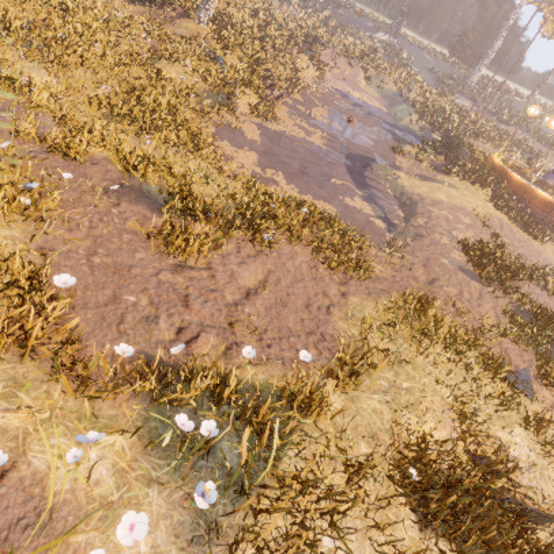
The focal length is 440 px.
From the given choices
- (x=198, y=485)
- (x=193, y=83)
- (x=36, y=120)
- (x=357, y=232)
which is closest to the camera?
(x=198, y=485)

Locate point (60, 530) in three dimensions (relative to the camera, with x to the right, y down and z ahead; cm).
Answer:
(-180, 211, 406)

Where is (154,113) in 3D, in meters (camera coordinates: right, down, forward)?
(-3.71, -5.07, 13.34)

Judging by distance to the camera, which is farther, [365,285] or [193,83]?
[193,83]

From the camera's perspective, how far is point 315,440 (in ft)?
18.9

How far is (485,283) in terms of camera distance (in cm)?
1296

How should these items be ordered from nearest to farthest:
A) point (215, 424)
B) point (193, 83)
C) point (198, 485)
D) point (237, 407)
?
point (198, 485) → point (215, 424) → point (237, 407) → point (193, 83)

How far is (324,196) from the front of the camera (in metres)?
14.4

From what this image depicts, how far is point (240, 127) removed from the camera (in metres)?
15.7

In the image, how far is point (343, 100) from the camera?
96.4ft

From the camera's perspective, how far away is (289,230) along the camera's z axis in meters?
10.0

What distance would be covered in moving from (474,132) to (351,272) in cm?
3009

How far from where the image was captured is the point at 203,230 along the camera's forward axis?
8301 mm

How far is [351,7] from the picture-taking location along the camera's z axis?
215 feet

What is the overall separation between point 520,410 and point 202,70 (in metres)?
15.5

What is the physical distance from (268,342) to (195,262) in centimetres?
196

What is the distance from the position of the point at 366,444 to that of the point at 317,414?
0.77 meters

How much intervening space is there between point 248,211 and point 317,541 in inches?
269

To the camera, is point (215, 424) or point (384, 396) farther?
point (384, 396)

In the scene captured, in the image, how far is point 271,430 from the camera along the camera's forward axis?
216 inches

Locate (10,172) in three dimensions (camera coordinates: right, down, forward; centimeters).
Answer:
(-437, -178, 749)

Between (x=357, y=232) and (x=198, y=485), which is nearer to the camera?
(x=198, y=485)

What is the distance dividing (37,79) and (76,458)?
37.1 feet
